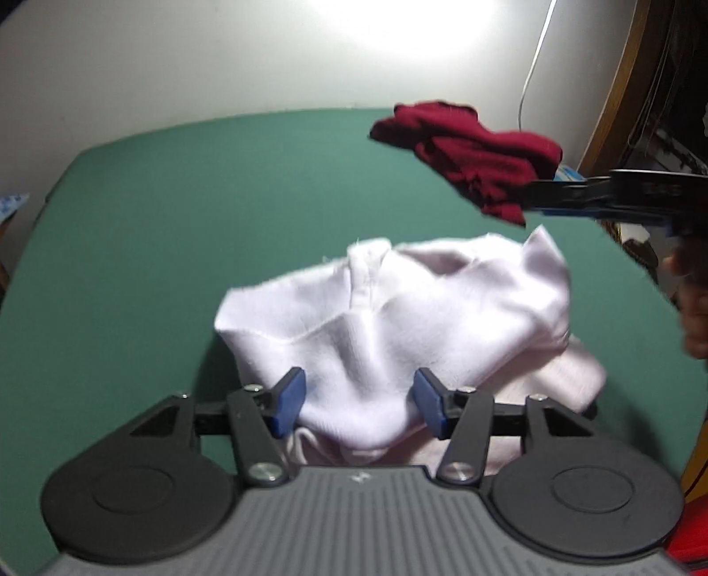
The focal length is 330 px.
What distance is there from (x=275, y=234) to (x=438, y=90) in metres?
0.648

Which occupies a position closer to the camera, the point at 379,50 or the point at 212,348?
the point at 212,348

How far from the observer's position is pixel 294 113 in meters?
0.556

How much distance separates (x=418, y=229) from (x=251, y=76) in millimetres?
455

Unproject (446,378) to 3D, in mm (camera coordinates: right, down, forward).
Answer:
(41, 41, 162)

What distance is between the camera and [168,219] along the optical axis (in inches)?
11.31

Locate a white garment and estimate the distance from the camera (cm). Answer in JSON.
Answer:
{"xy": [398, 319], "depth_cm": 18.3}

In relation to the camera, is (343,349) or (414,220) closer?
(343,349)

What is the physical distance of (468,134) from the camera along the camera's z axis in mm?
430

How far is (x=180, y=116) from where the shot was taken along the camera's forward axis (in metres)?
0.472

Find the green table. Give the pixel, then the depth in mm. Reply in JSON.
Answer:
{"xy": [177, 212], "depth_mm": 297}

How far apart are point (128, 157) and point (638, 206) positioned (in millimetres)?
590

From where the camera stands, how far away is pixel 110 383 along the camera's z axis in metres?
0.166

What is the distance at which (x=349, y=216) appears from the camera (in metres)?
0.330

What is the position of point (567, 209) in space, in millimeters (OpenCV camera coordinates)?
(125, -54, 172)

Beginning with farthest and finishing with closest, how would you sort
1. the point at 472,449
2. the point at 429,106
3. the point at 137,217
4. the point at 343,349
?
the point at 429,106
the point at 137,217
the point at 343,349
the point at 472,449

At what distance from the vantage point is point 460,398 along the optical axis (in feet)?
0.357

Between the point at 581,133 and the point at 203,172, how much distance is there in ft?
4.628

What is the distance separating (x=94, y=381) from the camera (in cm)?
16.3
